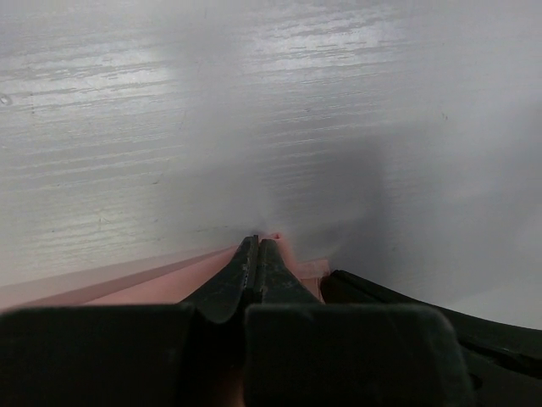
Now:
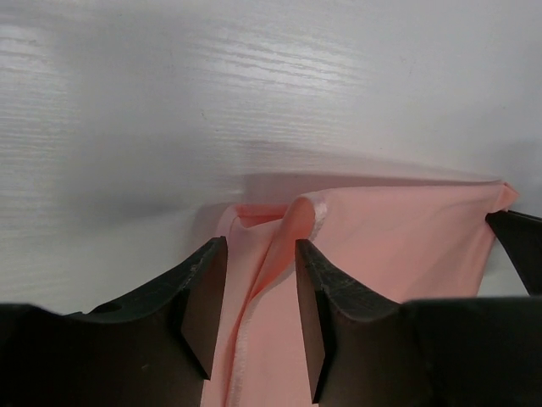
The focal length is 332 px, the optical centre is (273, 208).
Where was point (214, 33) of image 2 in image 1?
out of view
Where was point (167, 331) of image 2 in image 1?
on the gripper
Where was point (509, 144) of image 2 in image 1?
[363, 166]
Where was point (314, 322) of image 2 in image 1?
on the gripper
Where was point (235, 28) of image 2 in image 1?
out of view
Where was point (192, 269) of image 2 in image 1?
on the gripper
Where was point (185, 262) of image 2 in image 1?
on the gripper
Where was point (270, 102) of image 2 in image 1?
out of view
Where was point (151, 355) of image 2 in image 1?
on the gripper
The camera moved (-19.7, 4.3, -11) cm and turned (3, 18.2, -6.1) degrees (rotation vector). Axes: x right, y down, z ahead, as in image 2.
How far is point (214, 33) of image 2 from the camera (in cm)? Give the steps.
In image 1: out of view, so can't triangulate
Depth by eye ≈ 14.6 cm
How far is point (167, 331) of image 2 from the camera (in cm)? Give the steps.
In image 1: it moves with the camera, so can't triangulate
Depth by eye ≈ 6.6 cm
